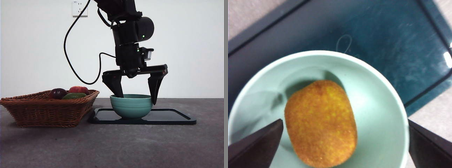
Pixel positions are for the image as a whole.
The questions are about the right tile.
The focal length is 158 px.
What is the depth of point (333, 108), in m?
0.122
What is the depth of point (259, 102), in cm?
12.3
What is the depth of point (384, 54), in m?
0.167
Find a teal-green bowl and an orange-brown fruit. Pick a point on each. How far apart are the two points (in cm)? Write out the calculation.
Teal-green bowl: at (381, 101), depth ≈ 13.2 cm
Orange-brown fruit: at (321, 123), depth ≈ 12.0 cm
Offset across the image ≈ 5.1 cm
Depth offset = 13.2 − 12.0 = 1.2 cm
Total distance = √(offset across the image² + depth offset²) = √(5.1² + 1.2²) = 5.2 cm
